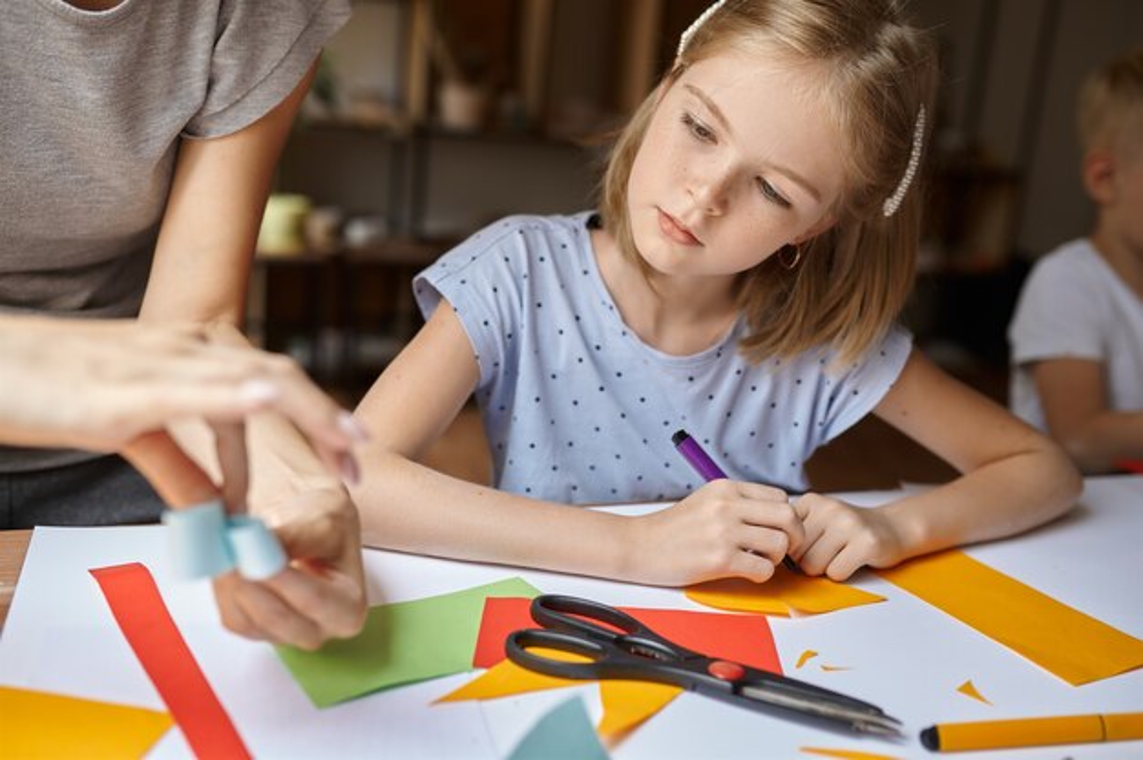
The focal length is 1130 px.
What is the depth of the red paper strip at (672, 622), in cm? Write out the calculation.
Edges: (478, 632), (773, 636)
Actual span across the line of sight ≈ 21.5 cm
Span in pixels = √((773 − 478)² + (636 − 632)²) = 295 px
Distance from the camera = focal length × actual span / span in pixels = 1130 × 21.5 / 295 = 82.4 cm
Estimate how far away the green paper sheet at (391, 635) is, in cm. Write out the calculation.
Edges: (278, 658), (538, 592)
Actual span across the line of sight ≈ 17.7 cm
Span in pixels = √((538 − 278)² + (658 − 592)²) = 268 px
Distance from the camera = focal length × actual span / span in pixels = 1130 × 17.7 / 268 = 74.6 cm
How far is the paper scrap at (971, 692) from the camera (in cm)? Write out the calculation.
Edges: (957, 687), (990, 702)
Actual span across the line of sight ≈ 2.5 cm
Span in pixels = √((990 − 957)² + (702 − 687)²) = 36 px
Distance from the camera = focal length × actual span / span in pixels = 1130 × 2.5 / 36 = 78.5 cm
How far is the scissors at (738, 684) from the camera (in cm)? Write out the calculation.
Edges: (505, 641), (896, 719)
Actual span across the line of sight ≈ 26.0 cm
Span in pixels = √((896 − 505)² + (719 − 641)²) = 399 px
Distance from the camera = focal length × actual span / span in pixels = 1130 × 26.0 / 399 = 73.6 cm
